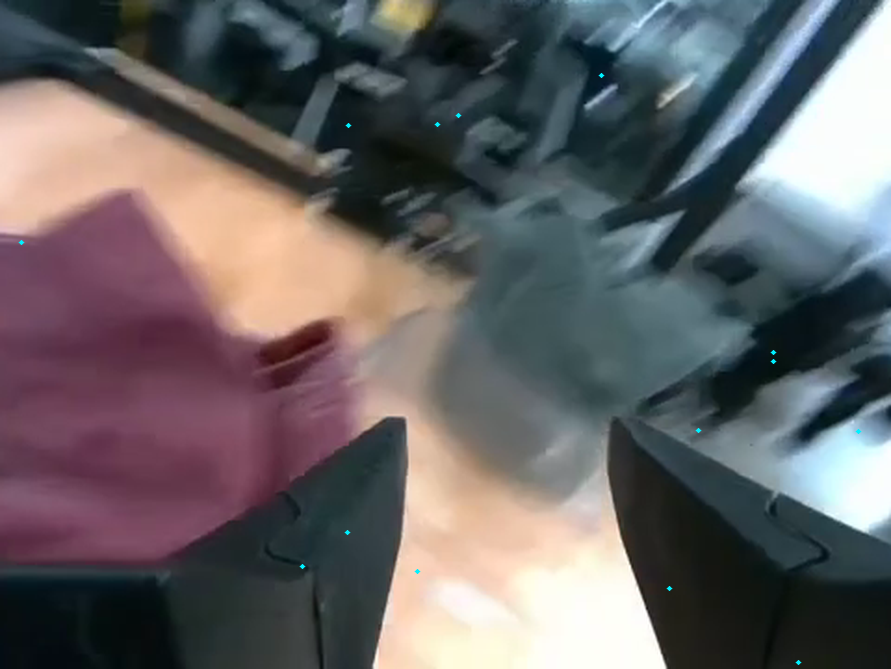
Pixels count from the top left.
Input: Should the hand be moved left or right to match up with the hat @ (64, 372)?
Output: Left
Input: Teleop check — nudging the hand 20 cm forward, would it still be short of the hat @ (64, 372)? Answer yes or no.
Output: No
